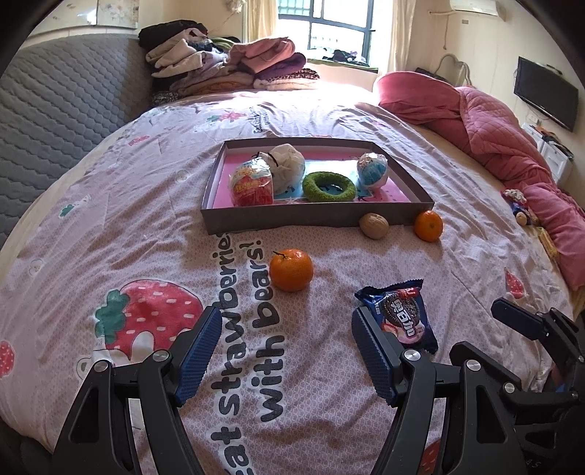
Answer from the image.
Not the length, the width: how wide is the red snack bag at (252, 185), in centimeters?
4.8
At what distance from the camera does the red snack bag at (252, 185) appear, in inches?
9.3
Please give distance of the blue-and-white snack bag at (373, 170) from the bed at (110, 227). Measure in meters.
0.376
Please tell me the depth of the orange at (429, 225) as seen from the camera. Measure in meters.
0.244
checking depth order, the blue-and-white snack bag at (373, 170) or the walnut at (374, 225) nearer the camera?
walnut
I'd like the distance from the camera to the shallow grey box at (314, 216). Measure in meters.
0.251
